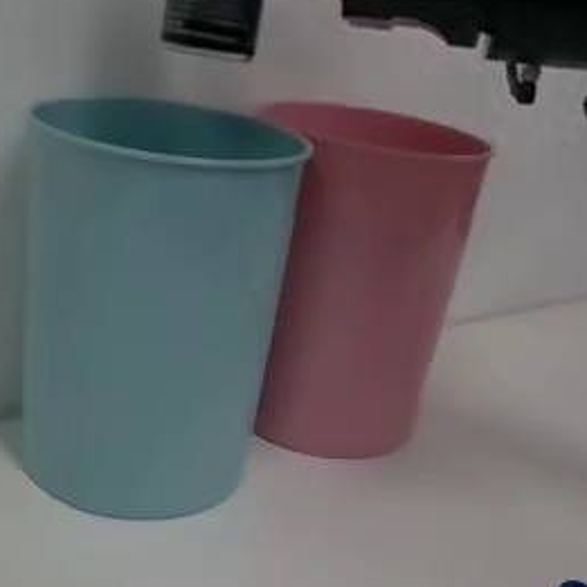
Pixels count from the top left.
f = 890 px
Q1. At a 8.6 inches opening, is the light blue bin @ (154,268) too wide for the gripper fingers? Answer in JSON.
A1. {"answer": false}

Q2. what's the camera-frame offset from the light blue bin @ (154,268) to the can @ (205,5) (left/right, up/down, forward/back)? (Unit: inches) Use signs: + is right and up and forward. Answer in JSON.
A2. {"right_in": 1.0, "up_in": 4.8, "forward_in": -0.9}

